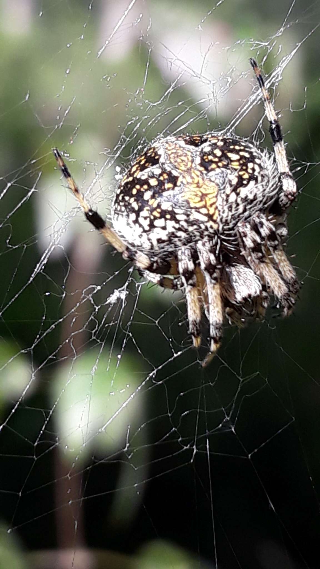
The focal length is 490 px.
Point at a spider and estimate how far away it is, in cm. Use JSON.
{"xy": [208, 222], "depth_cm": 3.4}
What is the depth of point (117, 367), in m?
0.05
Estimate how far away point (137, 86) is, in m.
0.05
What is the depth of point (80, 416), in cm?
4.6
